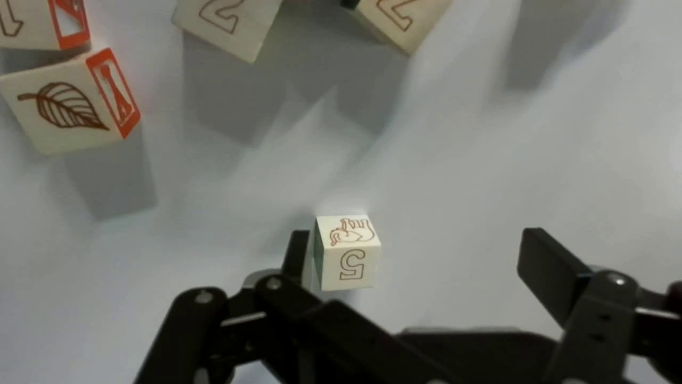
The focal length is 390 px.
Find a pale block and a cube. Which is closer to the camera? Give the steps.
Pale block: pixel (401, 20), depth ≈ 14.3 cm
Cube: pixel (347, 248), depth ≈ 19.7 cm
Comparison: 14.3 < 19.7
Closer: pale block
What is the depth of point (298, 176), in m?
0.207
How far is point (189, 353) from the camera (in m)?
0.087
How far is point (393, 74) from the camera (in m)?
0.191
